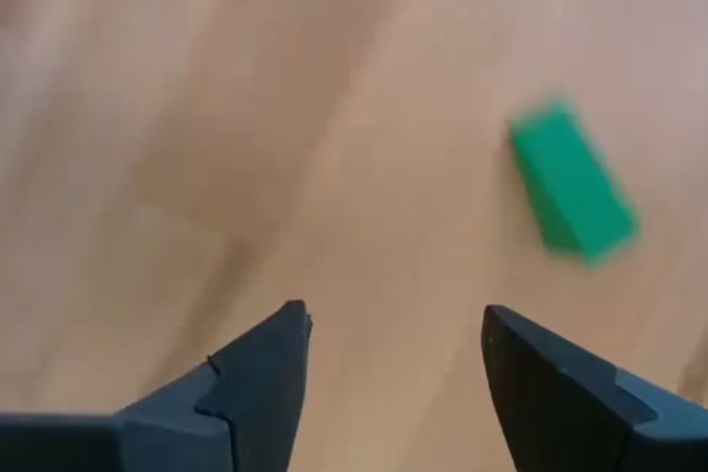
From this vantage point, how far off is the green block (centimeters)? 19.3 cm
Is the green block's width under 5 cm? yes
